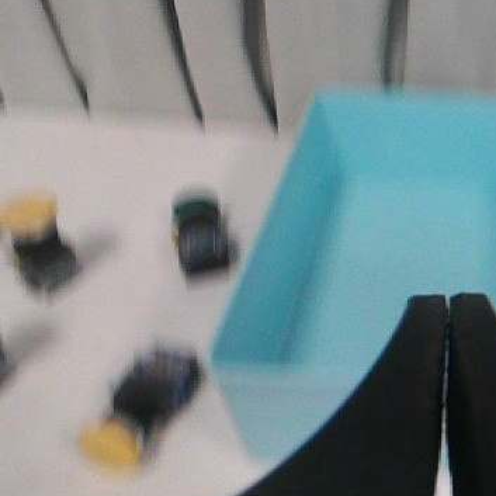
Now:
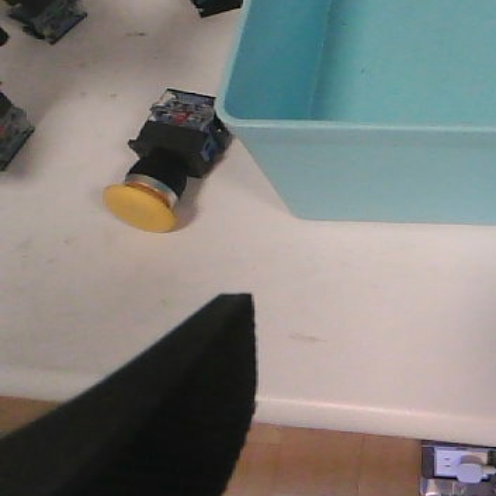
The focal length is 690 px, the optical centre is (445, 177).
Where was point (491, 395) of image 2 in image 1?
out of view
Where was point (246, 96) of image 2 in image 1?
[231, 341]
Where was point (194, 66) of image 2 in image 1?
[178, 325]
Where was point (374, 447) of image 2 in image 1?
out of view
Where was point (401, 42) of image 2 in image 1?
[361, 309]
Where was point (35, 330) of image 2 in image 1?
out of view
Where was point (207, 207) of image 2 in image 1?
[168, 454]
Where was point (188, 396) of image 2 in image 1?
on the gripper
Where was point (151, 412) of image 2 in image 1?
on the gripper
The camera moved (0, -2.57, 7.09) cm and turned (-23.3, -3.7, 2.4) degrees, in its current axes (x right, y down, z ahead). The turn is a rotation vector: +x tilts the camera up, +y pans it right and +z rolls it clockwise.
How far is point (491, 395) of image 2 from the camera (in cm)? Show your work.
Match in image 1: out of view, so can't triangulate
Depth: about 33.2 cm
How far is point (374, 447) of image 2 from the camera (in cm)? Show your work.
Match in image 1: out of view, so can't triangulate
Depth: about 103.0 cm
